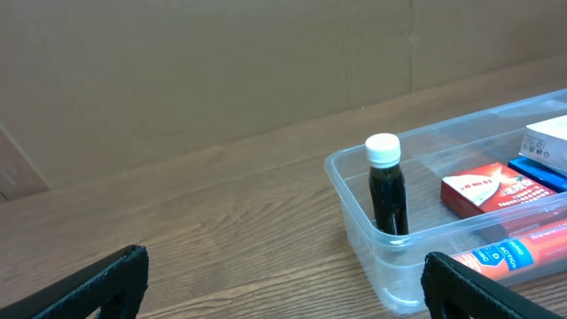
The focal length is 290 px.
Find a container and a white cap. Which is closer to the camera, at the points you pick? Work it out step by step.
Container: pixel (471, 141), depth ≈ 30.4 cm
White cap: pixel (383, 143), depth ≈ 25.7 cm
Depths: 25.7 < 30.4
Closer: white cap
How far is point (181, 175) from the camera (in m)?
0.539
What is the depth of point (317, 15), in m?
0.534
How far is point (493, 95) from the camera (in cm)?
54.7
